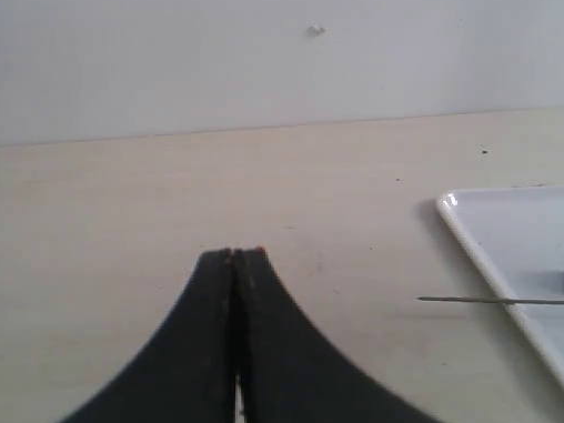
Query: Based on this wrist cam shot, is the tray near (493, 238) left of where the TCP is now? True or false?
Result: False
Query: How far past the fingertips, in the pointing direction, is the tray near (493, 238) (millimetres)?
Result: 316 mm
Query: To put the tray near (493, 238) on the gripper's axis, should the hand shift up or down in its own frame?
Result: Down
